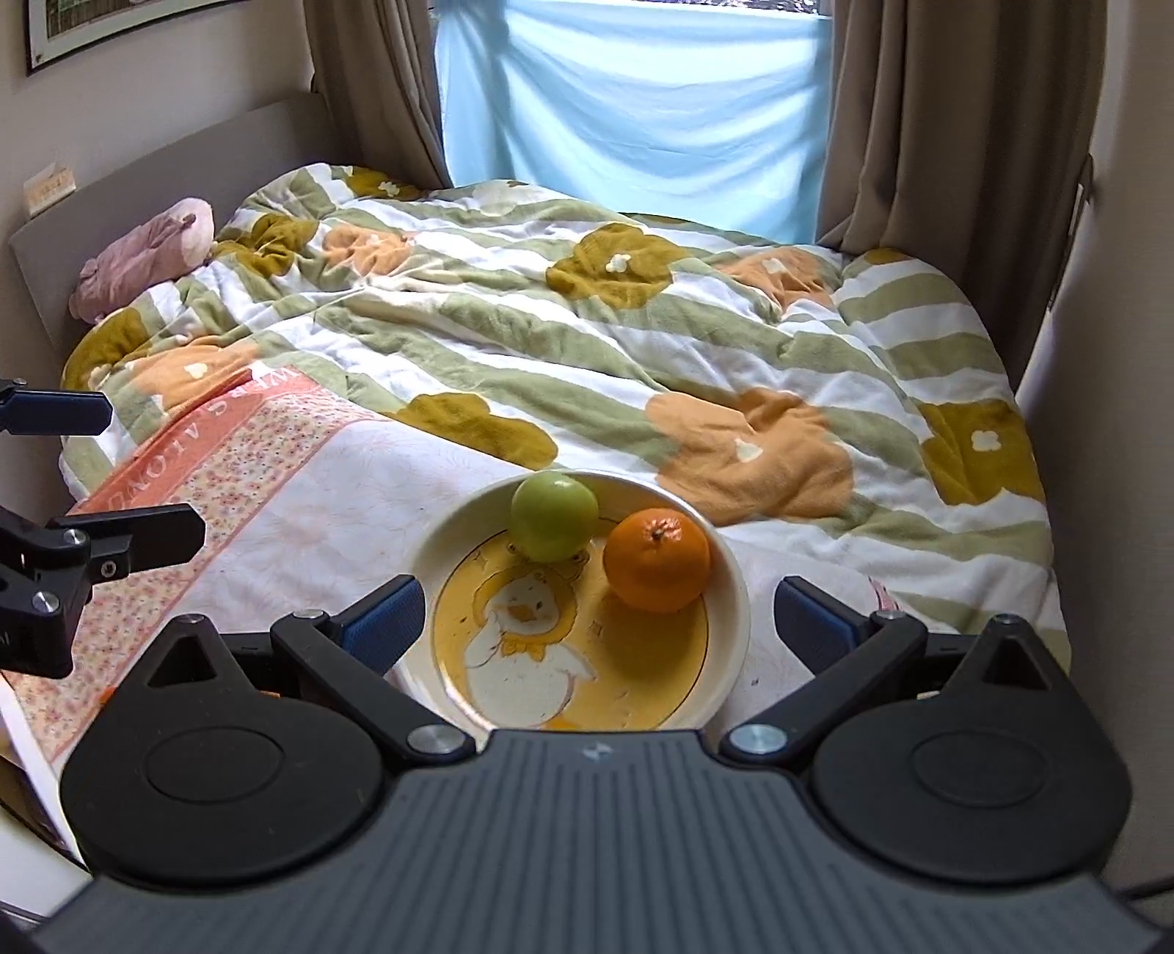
Prompt: Give the 3D distance separating the orange at x=656, y=561 and the green apple at x=555, y=515. (in inches) Format: JSON
Response: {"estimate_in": 3}

Prompt: Next: the pink plush toy or the green apple, which is closer to the camera? Format: JSON
Response: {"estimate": "green apple"}

Prompt: I'm wondering how far the pink plush toy at x=147, y=257 is from the white bowl at x=729, y=587. (in inches) Format: JSON
Response: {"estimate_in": 51}

